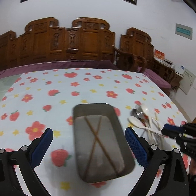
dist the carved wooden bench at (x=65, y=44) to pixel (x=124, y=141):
1262 mm
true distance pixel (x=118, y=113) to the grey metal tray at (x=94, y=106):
108 mm
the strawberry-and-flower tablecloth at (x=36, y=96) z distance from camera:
338 mm
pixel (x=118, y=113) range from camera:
336 mm
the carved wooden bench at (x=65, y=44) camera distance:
1026 mm
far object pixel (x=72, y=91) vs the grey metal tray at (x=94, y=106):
Pixel (x=72, y=91)
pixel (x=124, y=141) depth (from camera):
203 mm
